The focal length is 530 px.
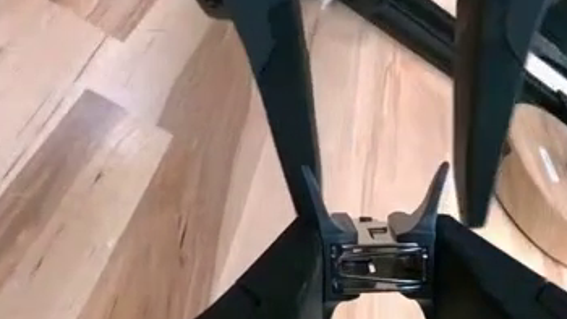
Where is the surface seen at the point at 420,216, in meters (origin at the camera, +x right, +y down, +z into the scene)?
(0.027, 0.011, 0.100)

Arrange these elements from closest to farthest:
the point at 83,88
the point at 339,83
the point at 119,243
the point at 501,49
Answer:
1. the point at 501,49
2. the point at 119,243
3. the point at 83,88
4. the point at 339,83

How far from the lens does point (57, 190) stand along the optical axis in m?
0.214

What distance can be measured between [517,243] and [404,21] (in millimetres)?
208

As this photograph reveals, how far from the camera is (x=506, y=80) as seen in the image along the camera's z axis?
0.111 meters

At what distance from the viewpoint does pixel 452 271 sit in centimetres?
8.3

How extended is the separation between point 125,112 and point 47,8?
0.068 meters

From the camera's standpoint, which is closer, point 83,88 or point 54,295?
point 54,295

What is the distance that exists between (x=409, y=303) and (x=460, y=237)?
0.197 metres

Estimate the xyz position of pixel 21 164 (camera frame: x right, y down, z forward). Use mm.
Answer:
(-101, 2, 212)

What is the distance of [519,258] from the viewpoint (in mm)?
353

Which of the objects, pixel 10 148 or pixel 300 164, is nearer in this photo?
pixel 300 164

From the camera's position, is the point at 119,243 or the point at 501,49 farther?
the point at 119,243

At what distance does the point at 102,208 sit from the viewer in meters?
0.218

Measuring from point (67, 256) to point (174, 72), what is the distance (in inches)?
4.75

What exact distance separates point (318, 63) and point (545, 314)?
31.3cm

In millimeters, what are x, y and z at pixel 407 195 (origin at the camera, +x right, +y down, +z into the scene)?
(79, 23, 329)

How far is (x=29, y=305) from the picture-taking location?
18.5 centimetres

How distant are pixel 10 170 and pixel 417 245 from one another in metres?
0.171

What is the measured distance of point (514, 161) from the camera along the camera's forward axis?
378 millimetres

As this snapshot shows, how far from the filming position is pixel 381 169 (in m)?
0.330

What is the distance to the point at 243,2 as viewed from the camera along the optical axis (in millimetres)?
120

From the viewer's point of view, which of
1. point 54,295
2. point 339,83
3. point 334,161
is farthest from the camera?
point 339,83
